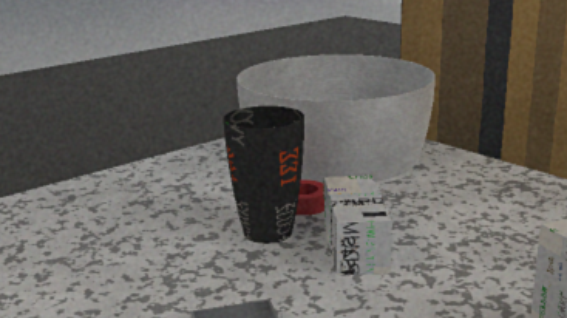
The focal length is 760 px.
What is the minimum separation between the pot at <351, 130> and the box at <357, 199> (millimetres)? 92 mm
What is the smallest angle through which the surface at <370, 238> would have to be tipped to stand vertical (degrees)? 0 deg
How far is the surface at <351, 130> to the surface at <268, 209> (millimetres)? 168 mm
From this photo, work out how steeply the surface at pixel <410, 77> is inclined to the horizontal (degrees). 86 deg
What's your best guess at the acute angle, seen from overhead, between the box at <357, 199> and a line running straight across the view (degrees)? 87 deg
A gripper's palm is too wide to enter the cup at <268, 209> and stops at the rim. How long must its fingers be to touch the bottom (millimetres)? 115 mm
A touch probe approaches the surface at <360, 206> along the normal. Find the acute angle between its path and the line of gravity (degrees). 0 deg
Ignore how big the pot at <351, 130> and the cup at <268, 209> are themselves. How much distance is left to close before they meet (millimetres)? 83 mm
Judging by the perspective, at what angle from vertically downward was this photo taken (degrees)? 70 deg
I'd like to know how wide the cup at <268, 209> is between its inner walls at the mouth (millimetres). 73 mm
